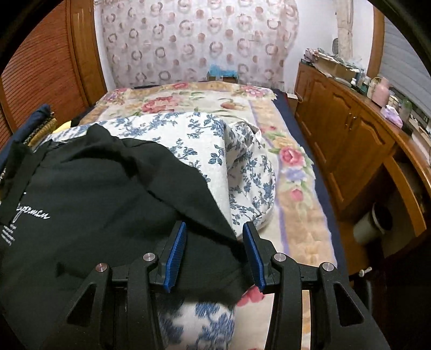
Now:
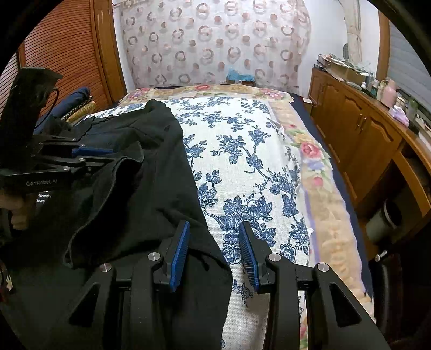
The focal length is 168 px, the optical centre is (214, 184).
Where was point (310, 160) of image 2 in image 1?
[289, 169]
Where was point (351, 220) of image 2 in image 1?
[332, 238]
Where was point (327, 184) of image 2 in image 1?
[307, 198]
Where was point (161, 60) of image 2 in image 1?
[141, 58]
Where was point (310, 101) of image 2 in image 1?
[296, 97]
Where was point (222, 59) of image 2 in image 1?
[203, 54]
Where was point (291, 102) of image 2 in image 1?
[274, 100]
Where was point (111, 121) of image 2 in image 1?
[59, 153]
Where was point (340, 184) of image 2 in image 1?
[323, 195]
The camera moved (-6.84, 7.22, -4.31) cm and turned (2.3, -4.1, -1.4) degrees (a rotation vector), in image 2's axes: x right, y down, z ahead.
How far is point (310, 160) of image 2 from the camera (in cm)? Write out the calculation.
Same point in image 1: (289, 169)
Lens distortion: too large to triangulate
Depth by eye ≈ 58.8 cm
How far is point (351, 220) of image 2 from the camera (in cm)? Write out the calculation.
Same point in image 1: (332, 238)
Lens distortion: too large to triangulate
Depth by eye ≈ 40.9 cm
